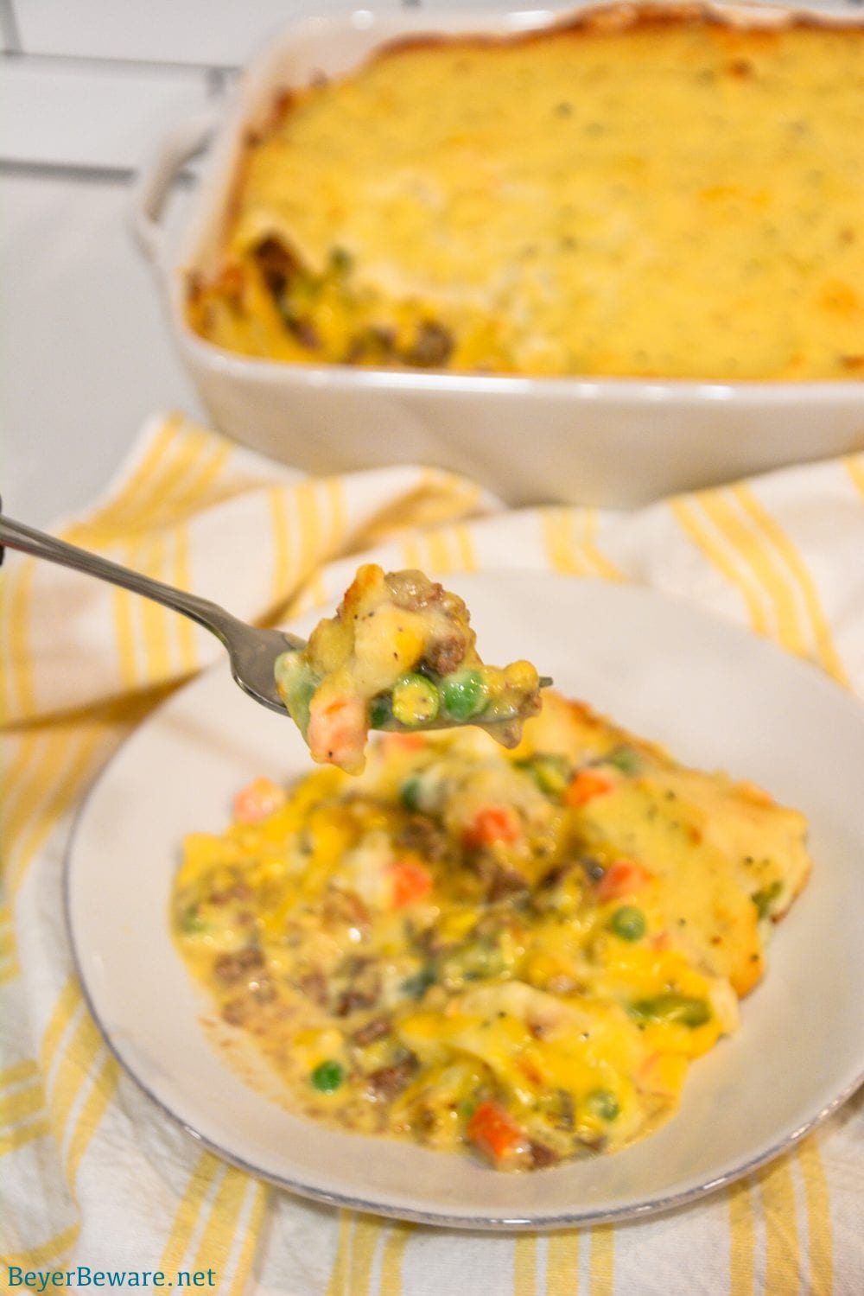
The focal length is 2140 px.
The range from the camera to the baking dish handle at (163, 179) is 92 centimetres.
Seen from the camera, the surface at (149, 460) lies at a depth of 90 centimetres.
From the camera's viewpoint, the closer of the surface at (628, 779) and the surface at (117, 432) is the surface at (628, 779).
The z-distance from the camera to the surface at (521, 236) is 88 centimetres.
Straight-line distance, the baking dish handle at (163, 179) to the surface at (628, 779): 37 centimetres.
